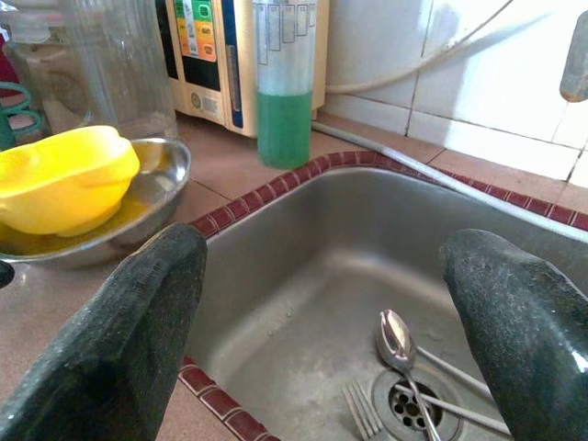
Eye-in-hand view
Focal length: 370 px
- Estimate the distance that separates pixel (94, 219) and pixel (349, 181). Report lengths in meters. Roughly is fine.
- 0.28 m
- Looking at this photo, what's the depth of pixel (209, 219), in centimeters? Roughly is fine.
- 33 cm
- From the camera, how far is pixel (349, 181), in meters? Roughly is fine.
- 0.44 m
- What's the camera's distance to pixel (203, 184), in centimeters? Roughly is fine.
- 38 cm
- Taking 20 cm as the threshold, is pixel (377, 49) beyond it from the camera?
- Yes
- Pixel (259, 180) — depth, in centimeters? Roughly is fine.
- 39 cm
